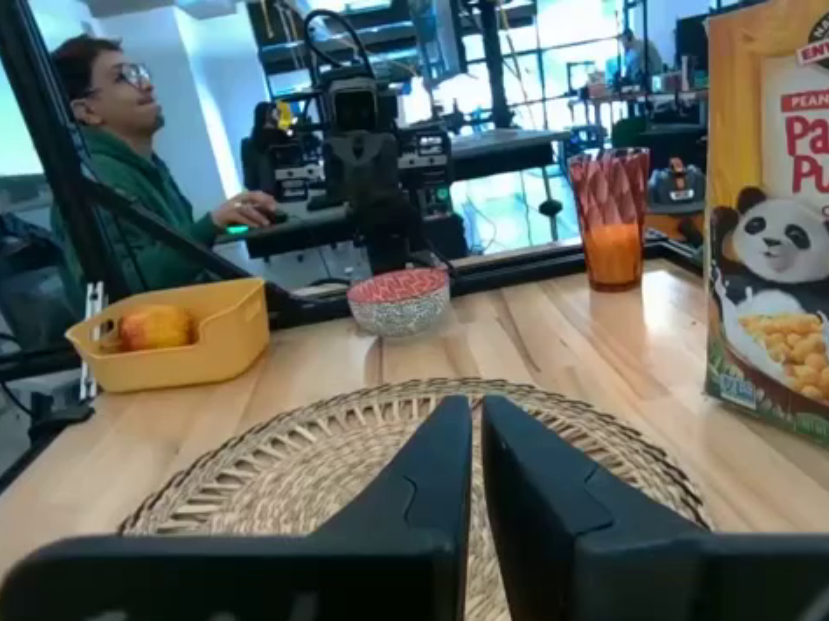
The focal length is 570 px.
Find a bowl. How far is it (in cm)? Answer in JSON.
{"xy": [397, 303], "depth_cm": 59.1}
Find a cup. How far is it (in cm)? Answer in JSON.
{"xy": [607, 174], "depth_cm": 63.3}
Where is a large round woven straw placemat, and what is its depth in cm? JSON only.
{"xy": [264, 487], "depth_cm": 39.0}
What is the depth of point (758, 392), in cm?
37.8
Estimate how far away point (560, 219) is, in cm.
157.7
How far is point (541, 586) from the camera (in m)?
0.08
